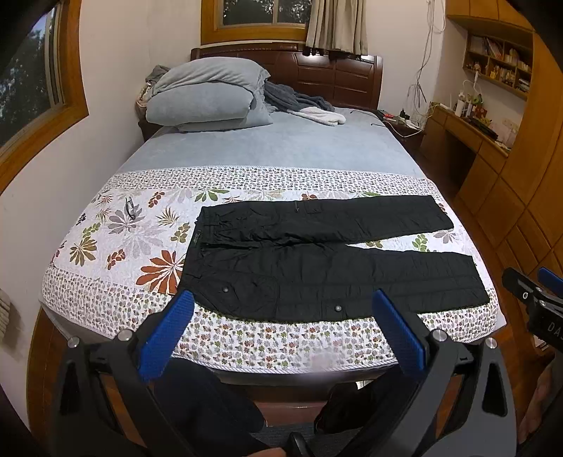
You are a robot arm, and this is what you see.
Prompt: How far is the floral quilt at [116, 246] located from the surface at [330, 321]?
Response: 67.5cm

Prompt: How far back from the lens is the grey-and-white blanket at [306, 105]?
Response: 138.9cm

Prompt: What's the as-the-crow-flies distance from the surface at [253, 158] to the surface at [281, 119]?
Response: 56.5cm

